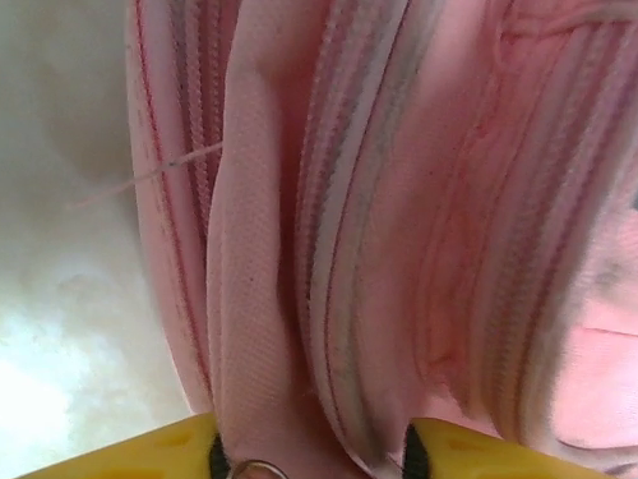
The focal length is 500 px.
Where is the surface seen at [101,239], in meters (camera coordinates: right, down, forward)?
(-0.056, 0.000, 0.130)

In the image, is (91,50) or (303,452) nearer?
(303,452)

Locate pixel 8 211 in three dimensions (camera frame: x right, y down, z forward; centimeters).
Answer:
(-7.2, -0.7, 11.6)

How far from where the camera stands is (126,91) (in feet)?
0.40

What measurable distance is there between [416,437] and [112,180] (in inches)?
3.74

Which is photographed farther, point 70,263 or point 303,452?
point 70,263

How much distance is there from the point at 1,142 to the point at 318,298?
0.272 feet

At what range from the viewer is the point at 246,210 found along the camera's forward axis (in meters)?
0.08

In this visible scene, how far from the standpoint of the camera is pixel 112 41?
119mm

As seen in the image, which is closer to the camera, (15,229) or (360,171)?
(360,171)

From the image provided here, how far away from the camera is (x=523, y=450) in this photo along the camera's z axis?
0.07 m

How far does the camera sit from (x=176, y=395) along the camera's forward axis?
0.15 m

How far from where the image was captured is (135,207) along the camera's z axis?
0.13 meters

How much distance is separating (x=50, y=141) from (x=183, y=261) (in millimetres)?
42

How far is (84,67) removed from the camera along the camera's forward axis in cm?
11.7

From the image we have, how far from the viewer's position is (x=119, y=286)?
0.445ft

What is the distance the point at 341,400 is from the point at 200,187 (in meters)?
0.06
